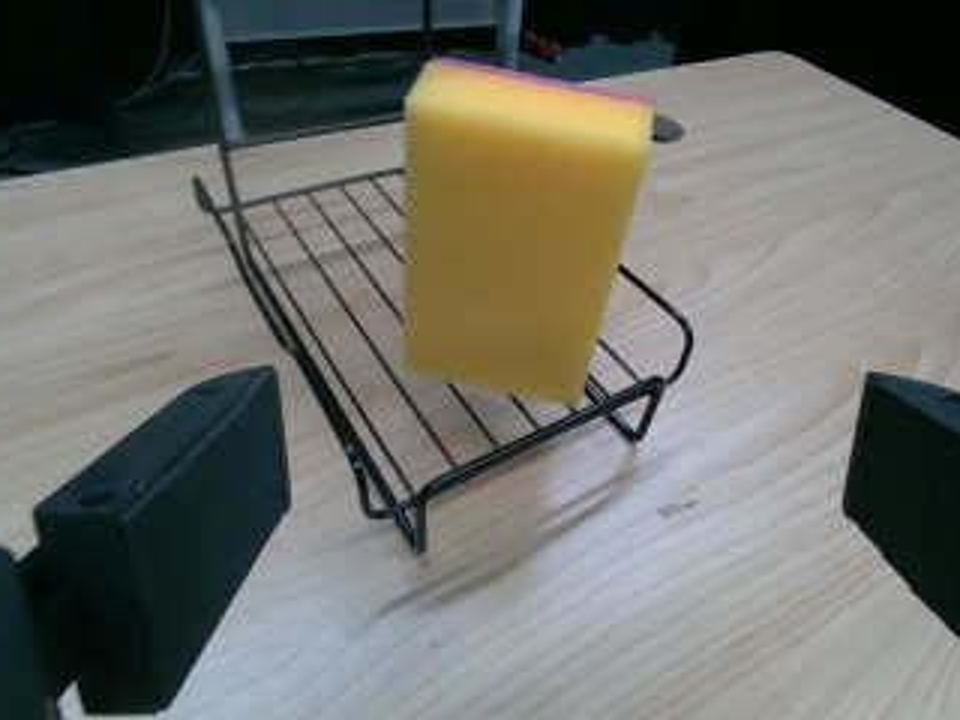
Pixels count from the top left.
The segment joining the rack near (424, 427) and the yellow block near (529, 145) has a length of 14 centimetres.
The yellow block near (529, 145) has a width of 7 centimetres.
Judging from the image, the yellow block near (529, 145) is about 11 centimetres long.
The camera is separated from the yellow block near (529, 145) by 18 centimetres.
